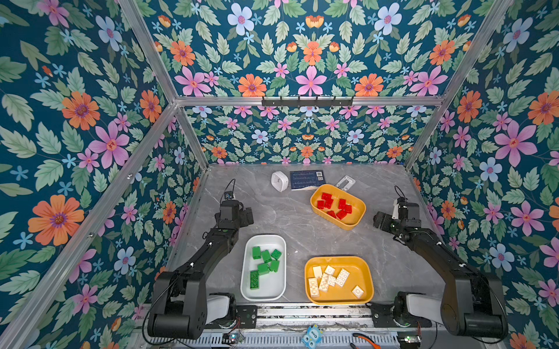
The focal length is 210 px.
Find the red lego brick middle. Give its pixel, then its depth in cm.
(342, 202), 103.5 cm
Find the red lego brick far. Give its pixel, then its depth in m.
(327, 197), 1.052 m
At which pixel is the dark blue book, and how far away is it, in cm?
(300, 180), 113.9 cm
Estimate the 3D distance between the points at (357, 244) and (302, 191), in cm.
36.9
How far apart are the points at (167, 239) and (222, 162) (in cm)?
50.5
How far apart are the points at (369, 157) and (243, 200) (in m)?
0.741
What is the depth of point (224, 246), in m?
0.596
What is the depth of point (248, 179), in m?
1.153
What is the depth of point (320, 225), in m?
0.985
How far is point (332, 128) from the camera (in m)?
1.077
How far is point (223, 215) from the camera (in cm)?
68.4
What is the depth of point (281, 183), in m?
1.045
